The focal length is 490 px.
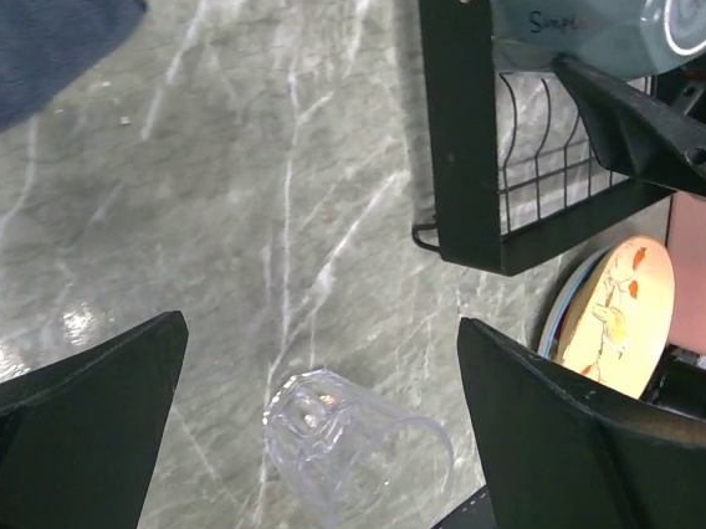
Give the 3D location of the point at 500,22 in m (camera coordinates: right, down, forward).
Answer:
(0.079, -0.130, 0.262)

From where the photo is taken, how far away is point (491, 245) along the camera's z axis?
280 millimetres

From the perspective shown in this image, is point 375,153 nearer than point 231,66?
No

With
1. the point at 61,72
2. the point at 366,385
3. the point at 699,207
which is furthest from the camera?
the point at 699,207

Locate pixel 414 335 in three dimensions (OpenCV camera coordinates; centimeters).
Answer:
(4.5, 5.3, 35.9)

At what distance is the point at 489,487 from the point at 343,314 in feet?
0.665

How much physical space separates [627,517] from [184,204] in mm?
225

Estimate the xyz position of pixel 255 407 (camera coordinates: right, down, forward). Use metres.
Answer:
(-0.059, 0.087, 0.292)

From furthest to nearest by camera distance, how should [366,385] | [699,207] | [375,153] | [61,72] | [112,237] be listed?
[699,207] > [366,385] > [375,153] > [112,237] > [61,72]

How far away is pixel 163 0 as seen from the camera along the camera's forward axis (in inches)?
8.59

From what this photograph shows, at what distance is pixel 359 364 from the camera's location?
1.095 ft

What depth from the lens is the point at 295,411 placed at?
30.5 cm

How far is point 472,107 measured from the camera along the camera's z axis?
0.261 metres

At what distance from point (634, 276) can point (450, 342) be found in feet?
0.794

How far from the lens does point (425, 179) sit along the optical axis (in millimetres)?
334

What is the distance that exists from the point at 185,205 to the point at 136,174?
28 mm

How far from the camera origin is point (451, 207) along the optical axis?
29.6 cm

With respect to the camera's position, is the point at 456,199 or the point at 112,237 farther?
the point at 456,199

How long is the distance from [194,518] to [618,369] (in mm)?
452

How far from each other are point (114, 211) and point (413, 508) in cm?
33.2

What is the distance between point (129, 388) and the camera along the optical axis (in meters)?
0.110

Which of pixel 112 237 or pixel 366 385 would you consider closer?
pixel 112 237

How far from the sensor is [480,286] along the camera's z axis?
392mm
